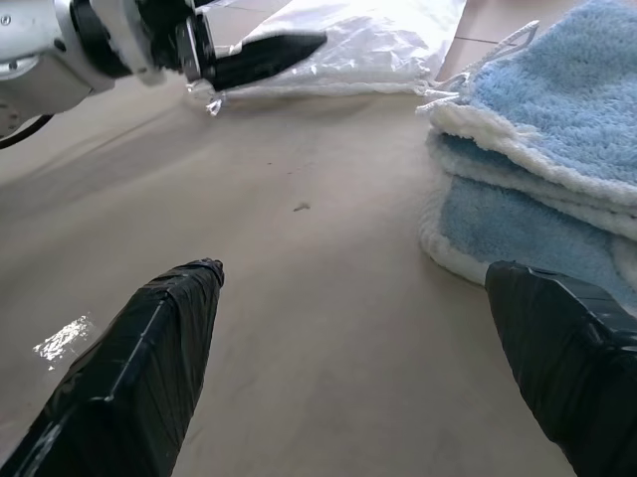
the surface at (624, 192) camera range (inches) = 5
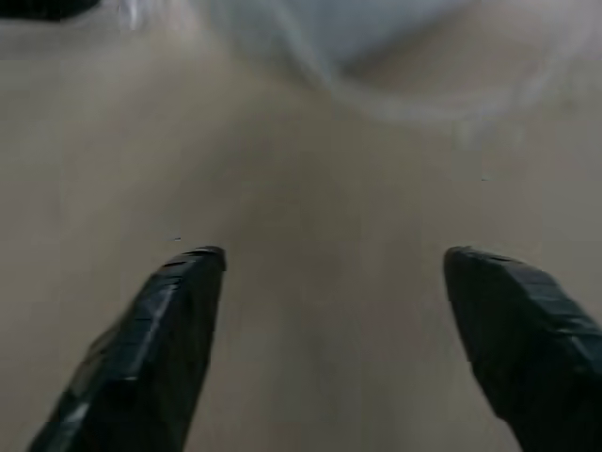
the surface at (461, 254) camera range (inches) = 4
